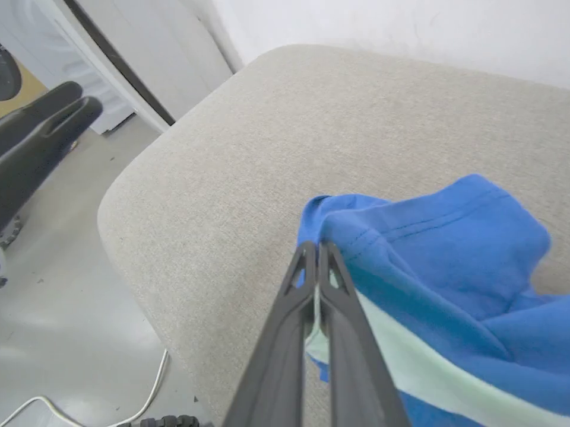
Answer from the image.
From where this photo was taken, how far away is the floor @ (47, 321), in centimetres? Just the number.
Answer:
105.6
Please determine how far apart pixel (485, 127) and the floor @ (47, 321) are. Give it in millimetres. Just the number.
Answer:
1351
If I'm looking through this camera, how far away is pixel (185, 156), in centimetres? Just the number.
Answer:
43.8
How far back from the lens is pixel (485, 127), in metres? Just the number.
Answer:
0.266
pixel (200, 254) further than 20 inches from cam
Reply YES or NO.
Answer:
NO
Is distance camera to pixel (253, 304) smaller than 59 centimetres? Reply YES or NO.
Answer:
YES
